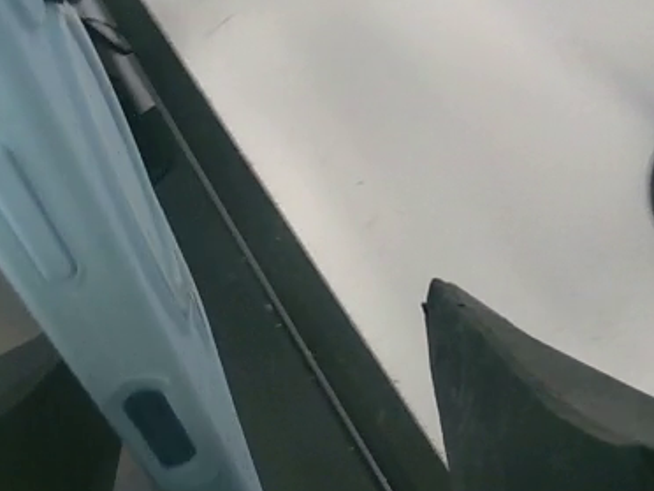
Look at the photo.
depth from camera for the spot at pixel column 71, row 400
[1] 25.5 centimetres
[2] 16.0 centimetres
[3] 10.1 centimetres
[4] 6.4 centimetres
[3] 10.1 centimetres

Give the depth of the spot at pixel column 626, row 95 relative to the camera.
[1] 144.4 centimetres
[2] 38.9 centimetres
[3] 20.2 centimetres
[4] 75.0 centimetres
[2] 38.9 centimetres

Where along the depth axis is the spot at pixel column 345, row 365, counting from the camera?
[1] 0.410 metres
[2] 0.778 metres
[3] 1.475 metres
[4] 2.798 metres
[1] 0.410 metres

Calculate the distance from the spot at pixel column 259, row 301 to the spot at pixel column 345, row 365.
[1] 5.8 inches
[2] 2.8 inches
[2] 2.8 inches

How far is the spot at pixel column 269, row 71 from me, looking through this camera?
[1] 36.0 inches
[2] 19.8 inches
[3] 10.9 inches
[2] 19.8 inches

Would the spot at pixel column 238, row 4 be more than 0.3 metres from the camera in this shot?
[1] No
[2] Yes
[2] Yes

